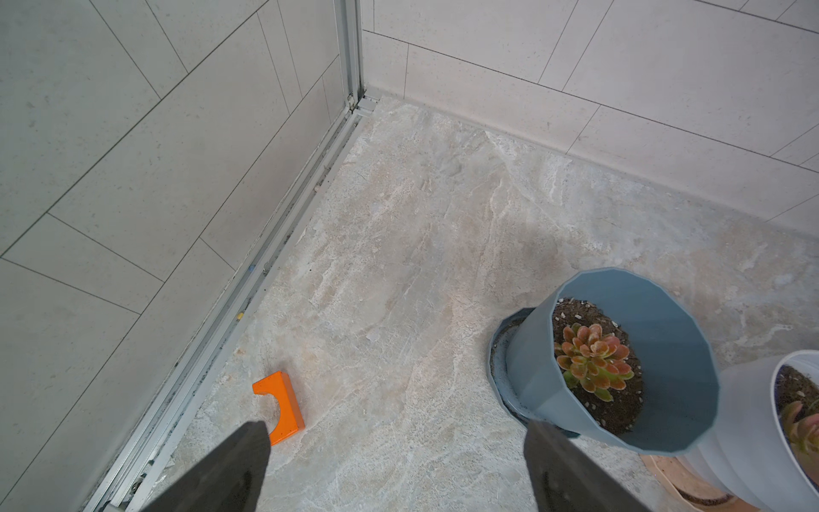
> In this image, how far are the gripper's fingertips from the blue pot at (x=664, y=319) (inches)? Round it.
12
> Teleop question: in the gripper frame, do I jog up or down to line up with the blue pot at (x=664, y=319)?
down
